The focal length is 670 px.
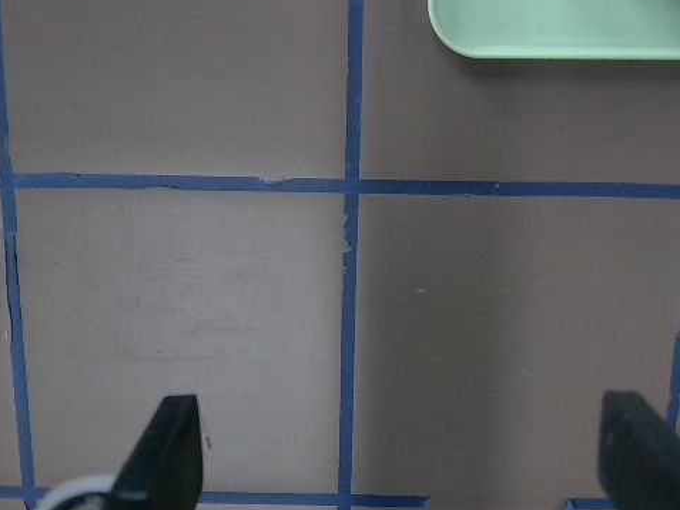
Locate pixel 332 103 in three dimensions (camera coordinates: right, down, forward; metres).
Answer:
(-0.005, -0.102, 0.446)

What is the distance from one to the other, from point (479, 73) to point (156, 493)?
385 millimetres

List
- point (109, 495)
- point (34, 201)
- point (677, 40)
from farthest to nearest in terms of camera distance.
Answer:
point (34, 201) > point (677, 40) > point (109, 495)

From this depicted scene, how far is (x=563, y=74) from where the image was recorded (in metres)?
0.44

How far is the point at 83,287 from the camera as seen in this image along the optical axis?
475mm

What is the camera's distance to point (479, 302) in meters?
0.47

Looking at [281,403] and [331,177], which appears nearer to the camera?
[331,177]

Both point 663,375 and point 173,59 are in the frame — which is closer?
point 173,59

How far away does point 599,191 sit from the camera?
45.4cm

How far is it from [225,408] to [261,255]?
117mm

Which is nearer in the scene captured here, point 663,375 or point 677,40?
point 677,40

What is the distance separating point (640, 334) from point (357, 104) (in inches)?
10.17

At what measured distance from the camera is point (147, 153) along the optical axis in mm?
456

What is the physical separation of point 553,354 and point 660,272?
9.3 cm

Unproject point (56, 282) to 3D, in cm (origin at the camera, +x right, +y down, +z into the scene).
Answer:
(-20.0, 2.0, 47.5)

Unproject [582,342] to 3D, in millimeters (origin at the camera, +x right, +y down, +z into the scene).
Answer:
(173, 63, 475)

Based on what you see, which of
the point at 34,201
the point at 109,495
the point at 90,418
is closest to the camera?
the point at 109,495

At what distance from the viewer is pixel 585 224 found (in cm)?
45.8

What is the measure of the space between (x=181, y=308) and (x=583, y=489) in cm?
32.6

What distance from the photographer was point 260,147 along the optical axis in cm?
45.3

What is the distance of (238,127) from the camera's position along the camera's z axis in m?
0.45

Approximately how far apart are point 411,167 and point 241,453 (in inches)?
9.61

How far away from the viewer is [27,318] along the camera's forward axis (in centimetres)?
48.0
